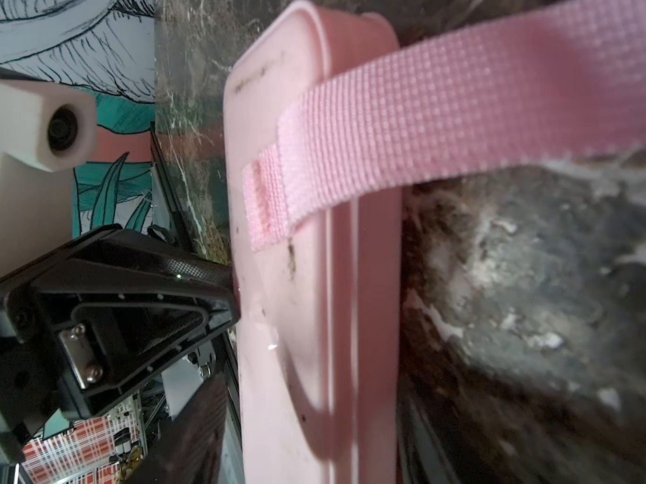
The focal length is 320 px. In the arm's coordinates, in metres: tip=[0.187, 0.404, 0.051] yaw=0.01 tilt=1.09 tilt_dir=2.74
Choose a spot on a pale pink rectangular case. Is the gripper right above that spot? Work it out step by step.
Pale pink rectangular case: at (318, 287)
Where the gripper would land: (302, 392)
Gap right in the picture ≈ 0.015 m
Gap up in the picture ≈ 0.035 m
Picture right, in the arm's axes = (cos(yaw), sin(yaw)) = (cos(0.01), sin(0.01)) = (1.000, 0.010)
Picture up, in the arm's axes = (-sin(yaw), cos(yaw)) = (-0.010, 1.000)
Move = gap right · picture right + gap up · picture up = 0.015 · (1.000, 0.010) + 0.035 · (-0.010, 1.000) = (0.015, 0.035) m
Goal = tip + move = (0.187, 0.404) + (0.015, 0.035) = (0.202, 0.439) m
Length of the move = √(0.015² + 0.035²) = 0.038 m
Lined up (within 0.02 m)? 0.038 ≥ 0.02, so no
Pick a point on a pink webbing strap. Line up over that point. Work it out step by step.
Pink webbing strap: at (631, 68)
Where the gripper would land: (302, 392)
Gap right in the picture ≈ 0.058 m
Gap up in the picture ≈ 0.076 m
Picture right, in the arm's axes = (cos(yaw), sin(yaw)) = (cos(0.01), sin(0.01)) = (1.000, 0.010)
Picture up, in the arm's axes = (-sin(yaw), cos(yaw)) = (-0.010, 1.000)
Move = gap right · picture right + gap up · picture up = 0.058 · (1.000, 0.010) + 0.076 · (-0.010, 1.000) = (0.057, 0.077) m
Goal = tip + move = (0.187, 0.404) + (0.057, 0.077) = (0.244, 0.481) m
Length of the move = √(0.057² + 0.077²) = 0.096 m
Lined up before moving (within 0.02 m)? 0.096 ≥ 0.02, so no
